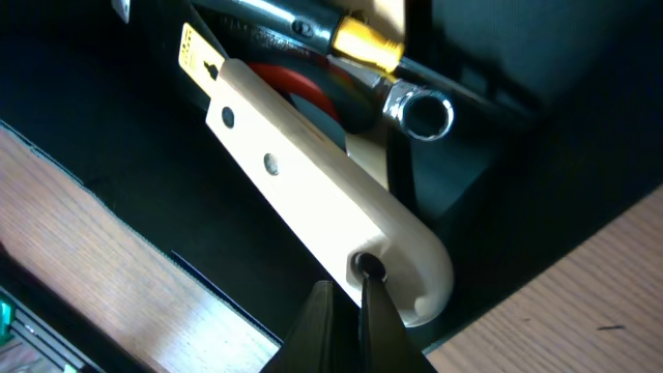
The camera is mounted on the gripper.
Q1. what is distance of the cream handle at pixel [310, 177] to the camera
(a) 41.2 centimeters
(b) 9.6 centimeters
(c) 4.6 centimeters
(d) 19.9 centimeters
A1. b

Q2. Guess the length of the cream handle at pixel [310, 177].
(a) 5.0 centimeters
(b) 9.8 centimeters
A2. b

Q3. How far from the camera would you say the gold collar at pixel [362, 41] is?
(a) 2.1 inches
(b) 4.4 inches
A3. b

